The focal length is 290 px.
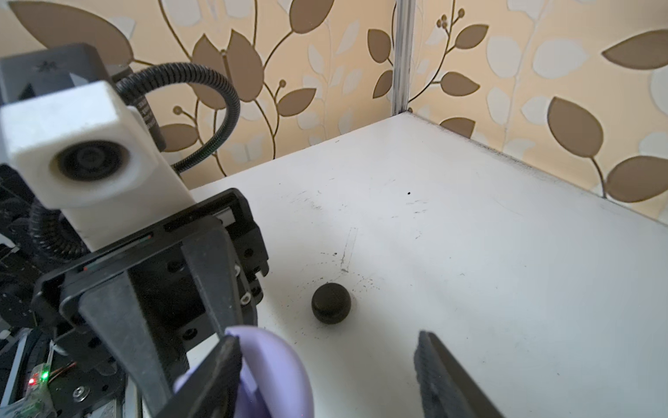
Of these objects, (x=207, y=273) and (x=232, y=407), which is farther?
(x=207, y=273)

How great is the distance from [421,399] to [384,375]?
3.9cm

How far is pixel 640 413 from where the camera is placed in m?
0.290

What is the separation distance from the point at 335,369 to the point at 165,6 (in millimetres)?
596

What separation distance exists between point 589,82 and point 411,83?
1.357ft

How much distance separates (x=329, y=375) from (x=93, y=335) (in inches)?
9.45

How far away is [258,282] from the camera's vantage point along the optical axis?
192 millimetres

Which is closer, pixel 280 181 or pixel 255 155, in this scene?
pixel 280 181

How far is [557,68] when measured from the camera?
1.682ft

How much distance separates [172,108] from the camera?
22.51 inches

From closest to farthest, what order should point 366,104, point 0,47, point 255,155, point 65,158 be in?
point 65,158
point 0,47
point 255,155
point 366,104

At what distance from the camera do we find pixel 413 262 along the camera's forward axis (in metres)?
0.431

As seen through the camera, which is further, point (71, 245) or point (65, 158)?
point (71, 245)

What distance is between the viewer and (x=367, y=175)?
599 millimetres

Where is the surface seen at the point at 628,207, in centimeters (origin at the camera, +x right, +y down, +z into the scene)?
(49.9, -0.5, 50.8)

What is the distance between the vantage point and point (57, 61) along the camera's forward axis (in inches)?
3.72

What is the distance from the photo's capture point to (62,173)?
0.094 m

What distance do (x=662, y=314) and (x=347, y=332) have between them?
0.363 metres

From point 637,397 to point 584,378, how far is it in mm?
41

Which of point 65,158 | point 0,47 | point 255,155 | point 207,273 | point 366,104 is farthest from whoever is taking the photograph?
point 366,104

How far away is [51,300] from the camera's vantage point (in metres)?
0.134

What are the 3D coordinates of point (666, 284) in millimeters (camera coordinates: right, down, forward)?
(418, 87, 385)

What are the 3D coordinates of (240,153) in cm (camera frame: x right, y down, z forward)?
(-22.5, -12.9, 69.5)
